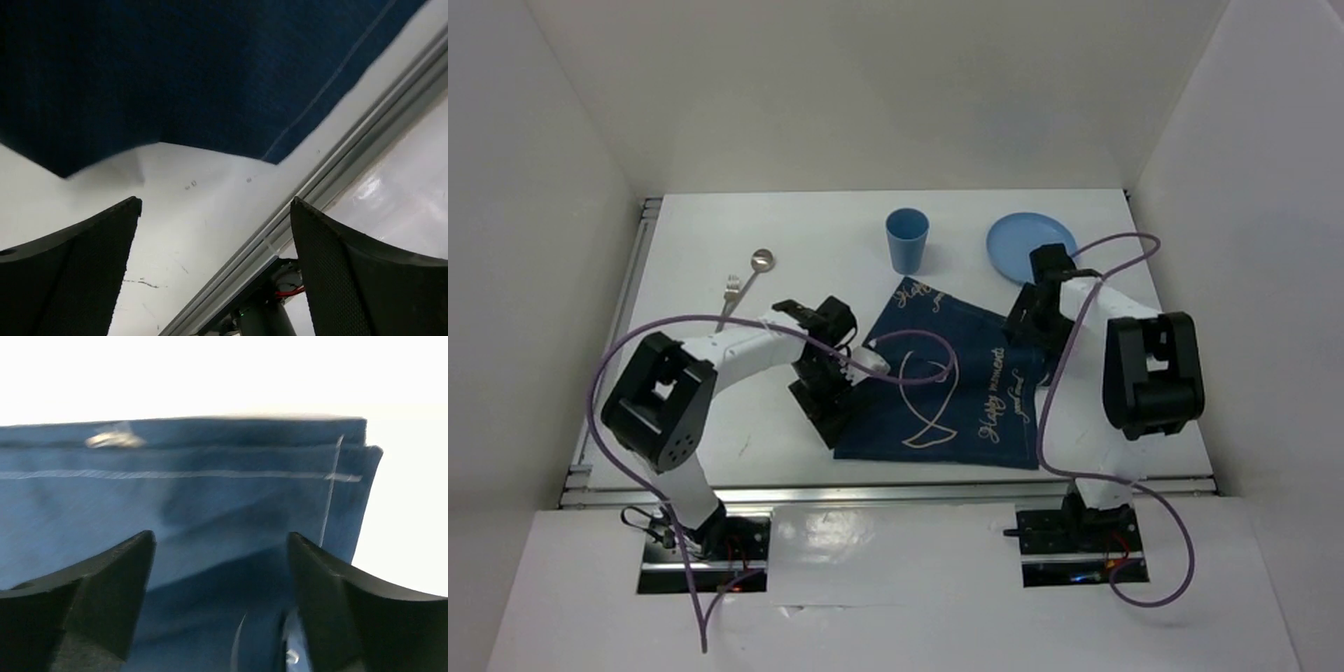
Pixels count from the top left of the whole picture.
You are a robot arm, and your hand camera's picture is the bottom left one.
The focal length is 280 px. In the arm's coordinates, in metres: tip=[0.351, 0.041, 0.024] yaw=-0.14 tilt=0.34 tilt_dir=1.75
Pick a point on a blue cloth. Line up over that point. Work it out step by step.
Blue cloth: pixel (210, 497)
Where the gripper would land: (220, 534)
Offset right in the image ≈ -0.005 m
Offset up in the image ≈ 0.021 m
Image right, in the arm's axes = (cos(yaw), sin(yaw)) = (cos(-0.14), sin(-0.14)) = (0.990, -0.140)
Image up, in the arm's axes = (-sin(yaw), cos(yaw)) = (0.140, 0.990)
Move = offset right × image right + offset up × image up = -0.005 × (0.990, -0.140) + 0.021 × (0.140, 0.990) = (-0.002, 0.021) m
Goal = tip + move = (0.351, 0.041) + (-0.002, 0.021) = (0.349, 0.062) m
Distance to move = √((-0.002)² + 0.021²) = 0.021 m
Already lined up (within 0.02 m)? 0.021 ≥ 0.02, so no
